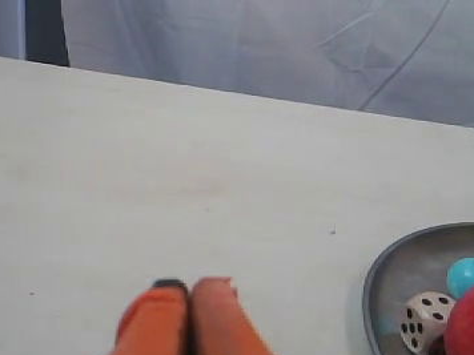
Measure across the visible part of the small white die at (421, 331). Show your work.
Physical size ≈ 3.7 cm
Endpoints: (415, 354), (433, 292)
Size in the image = sqrt((433 - 415)^2 + (354 - 292)^2) = 65 px
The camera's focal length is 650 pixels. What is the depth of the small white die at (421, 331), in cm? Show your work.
Distance from the camera = focal length * physical size / size in the image = 650 * 3.7 / 65 = 37.0 cm
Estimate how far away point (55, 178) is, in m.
0.513
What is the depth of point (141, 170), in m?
0.536
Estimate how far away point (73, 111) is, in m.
0.621
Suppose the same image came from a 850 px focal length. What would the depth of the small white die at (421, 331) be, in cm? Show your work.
Distance from the camera = focal length * physical size / size in the image = 850 * 3.7 / 65 = 48.4 cm
